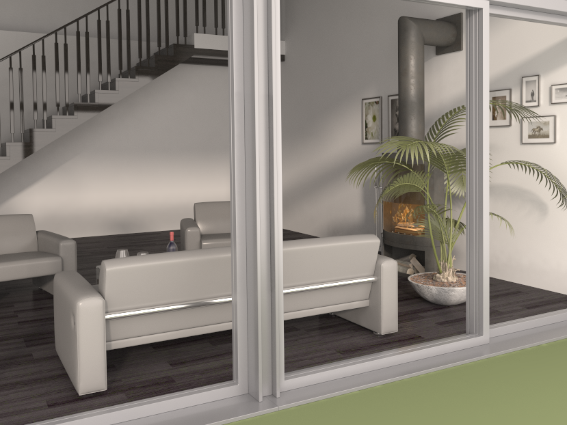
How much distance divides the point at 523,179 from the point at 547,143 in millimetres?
419

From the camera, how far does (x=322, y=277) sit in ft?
13.0

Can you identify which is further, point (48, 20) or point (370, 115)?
point (48, 20)

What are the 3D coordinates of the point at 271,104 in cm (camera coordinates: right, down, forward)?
(-6, -55, 302)

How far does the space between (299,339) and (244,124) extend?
5.67 ft

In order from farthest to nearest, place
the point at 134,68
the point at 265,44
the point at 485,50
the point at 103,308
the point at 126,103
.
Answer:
the point at 126,103
the point at 134,68
the point at 485,50
the point at 103,308
the point at 265,44

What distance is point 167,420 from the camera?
294cm

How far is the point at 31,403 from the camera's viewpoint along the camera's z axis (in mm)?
3225

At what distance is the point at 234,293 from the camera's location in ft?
10.5

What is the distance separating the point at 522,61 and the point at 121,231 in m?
6.45

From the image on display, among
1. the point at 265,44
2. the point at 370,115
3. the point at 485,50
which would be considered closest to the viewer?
the point at 265,44

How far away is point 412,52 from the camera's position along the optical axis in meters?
5.89

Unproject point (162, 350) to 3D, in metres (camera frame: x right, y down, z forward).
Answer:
(-0.78, 0.89, 4.00)

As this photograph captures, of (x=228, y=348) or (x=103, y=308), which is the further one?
(x=228, y=348)

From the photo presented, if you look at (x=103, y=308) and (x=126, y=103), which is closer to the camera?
(x=103, y=308)

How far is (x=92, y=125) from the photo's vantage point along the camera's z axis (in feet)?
30.0

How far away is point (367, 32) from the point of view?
7.50 metres

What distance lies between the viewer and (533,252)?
5520mm

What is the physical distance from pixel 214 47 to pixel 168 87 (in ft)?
3.92

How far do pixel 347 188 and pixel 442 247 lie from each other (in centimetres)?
317

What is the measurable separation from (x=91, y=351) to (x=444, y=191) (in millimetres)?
4356

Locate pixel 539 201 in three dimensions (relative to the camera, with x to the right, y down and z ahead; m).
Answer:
(2.31, -0.10, 5.42)

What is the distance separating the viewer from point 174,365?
372 cm
